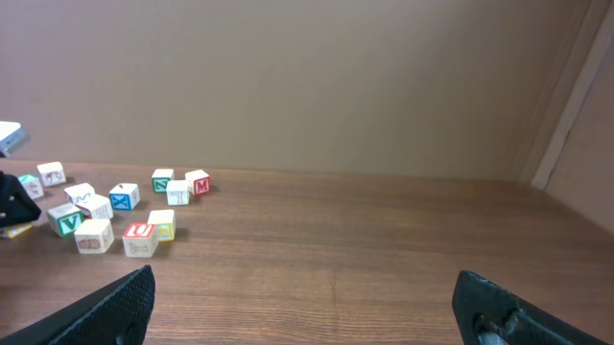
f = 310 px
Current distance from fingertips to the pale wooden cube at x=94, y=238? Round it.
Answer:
From the end effector fingertips to the pale wooden cube at x=94, y=238 it is 15 in.
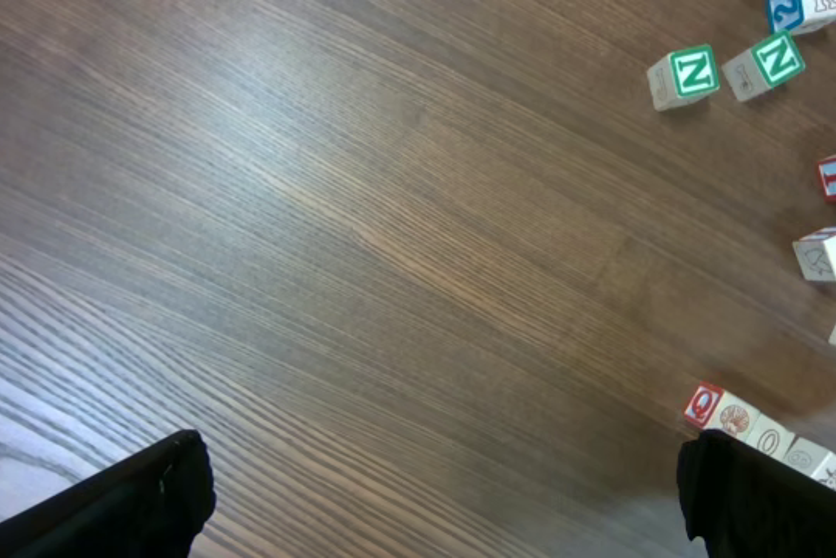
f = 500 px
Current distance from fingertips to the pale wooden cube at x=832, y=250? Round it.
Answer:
From the end effector fingertips to the pale wooden cube at x=832, y=250 it is 14 in.
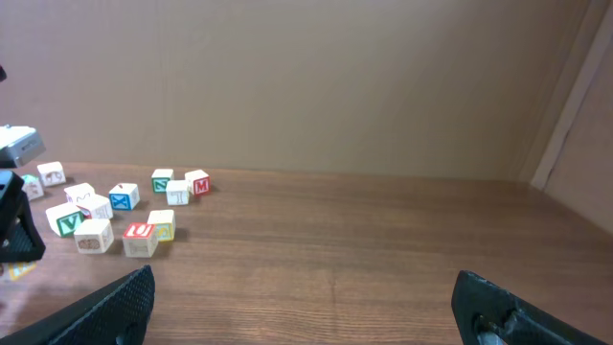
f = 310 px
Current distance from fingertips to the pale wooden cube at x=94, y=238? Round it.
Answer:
From the end effector fingertips to the pale wooden cube at x=94, y=238 it is 15 in.
